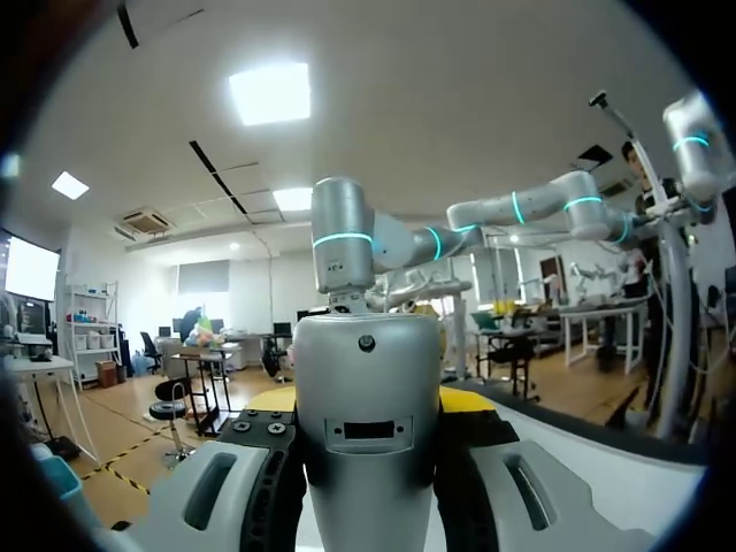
### Estimate how far from the lens point column 575, row 266 is. I need it in metres.
2.71 m.

### Give me the range from the camera to point column 234, row 329. I need it in metres.
4.36 m.

### Guess how far point column 514, row 154 is from the lens. I need it in metres.
2.21 m.

### Give the 3D distance separating point column 564, row 363 and point column 220, row 395. I need it in metres.
4.69 m.

### Depth comparison between point column 564, row 363 and point column 260, row 298: which is farther?
Point column 260, row 298.

